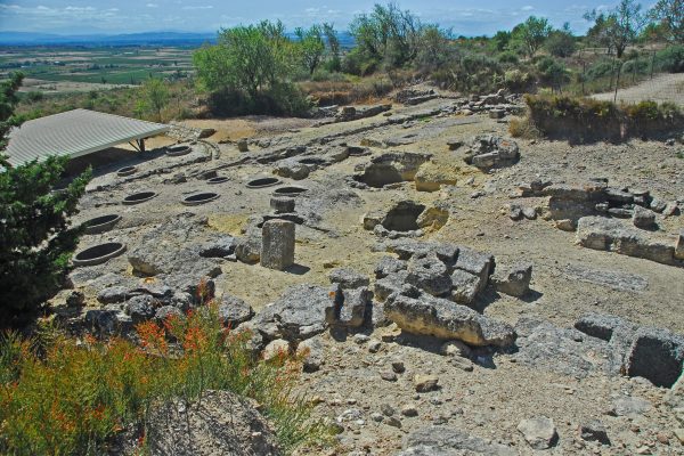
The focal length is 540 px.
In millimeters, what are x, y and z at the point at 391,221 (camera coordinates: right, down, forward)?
(1528, -193, 16766)

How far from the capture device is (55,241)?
29.1 ft

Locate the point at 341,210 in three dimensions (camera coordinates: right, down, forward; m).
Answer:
(-0.02, -0.55, 16.94)

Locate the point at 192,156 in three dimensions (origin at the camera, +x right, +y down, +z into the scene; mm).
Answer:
(-7055, -3353, 25609)

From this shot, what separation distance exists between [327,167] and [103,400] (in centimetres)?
1769

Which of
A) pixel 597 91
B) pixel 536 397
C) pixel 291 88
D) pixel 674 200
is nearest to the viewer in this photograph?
pixel 536 397

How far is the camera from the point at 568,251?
41.9ft

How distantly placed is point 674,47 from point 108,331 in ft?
109

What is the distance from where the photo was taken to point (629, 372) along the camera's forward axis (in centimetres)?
757

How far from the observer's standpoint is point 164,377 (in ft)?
17.0

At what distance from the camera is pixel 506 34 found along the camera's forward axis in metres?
67.6

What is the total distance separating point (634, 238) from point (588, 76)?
2367 centimetres

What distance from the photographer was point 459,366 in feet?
25.4

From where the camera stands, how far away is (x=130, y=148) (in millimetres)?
29562

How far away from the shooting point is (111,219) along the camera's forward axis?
54.6ft

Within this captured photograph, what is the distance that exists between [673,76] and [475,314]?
25028 millimetres

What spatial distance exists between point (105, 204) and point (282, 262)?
32.1 ft

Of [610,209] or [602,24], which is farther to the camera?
[602,24]

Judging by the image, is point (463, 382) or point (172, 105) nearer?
point (463, 382)

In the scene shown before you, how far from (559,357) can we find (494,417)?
2.12m

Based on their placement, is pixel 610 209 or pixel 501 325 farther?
pixel 610 209

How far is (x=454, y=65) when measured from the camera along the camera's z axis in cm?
4044

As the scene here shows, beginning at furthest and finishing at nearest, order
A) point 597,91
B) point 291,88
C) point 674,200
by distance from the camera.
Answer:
point 291,88
point 597,91
point 674,200
